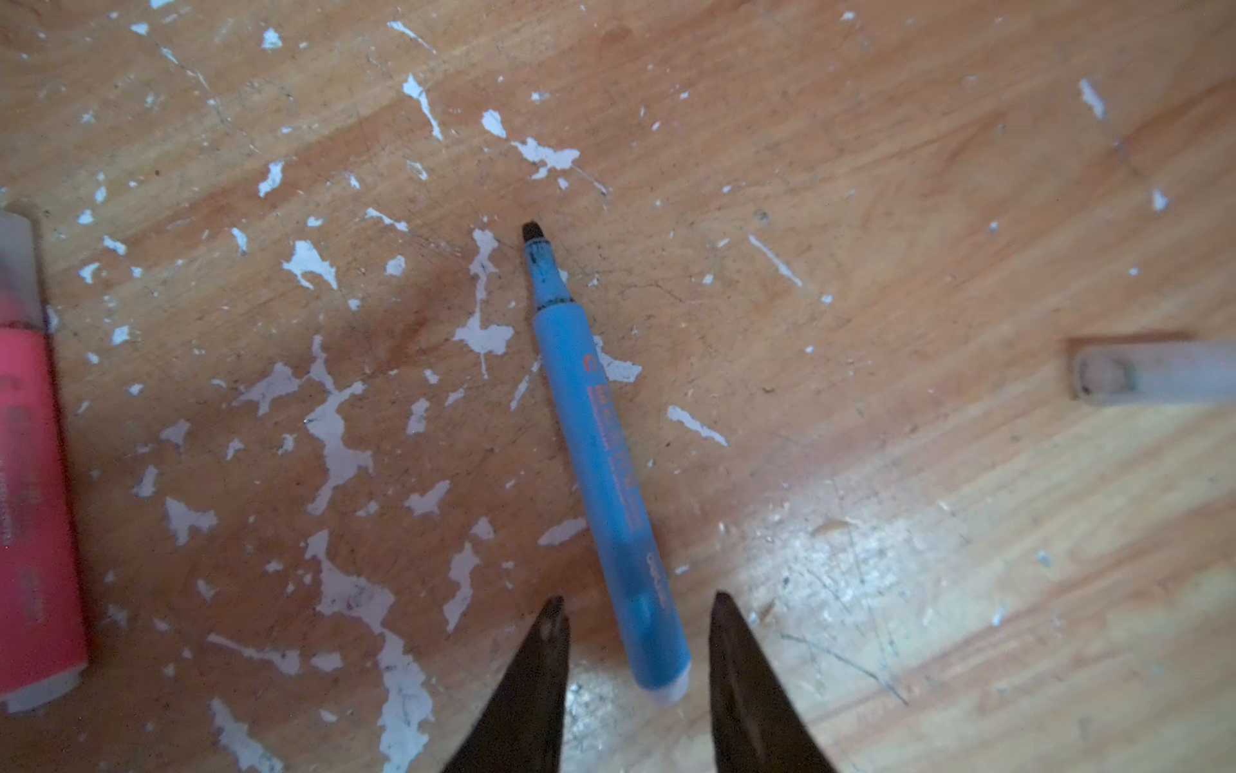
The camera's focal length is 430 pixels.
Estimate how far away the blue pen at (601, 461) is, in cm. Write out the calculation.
Physical span ≈ 1.5 cm
Opposite edges: (573, 470), (629, 453)
Span in the image = √((629 - 573)² + (470 - 453)²) = 59 px
Depth = focal length × physical span / span in the image = 430 × 1.5 / 59 = 10.9 cm
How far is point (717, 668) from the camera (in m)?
0.081
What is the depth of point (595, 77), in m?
0.136
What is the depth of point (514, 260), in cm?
13.2
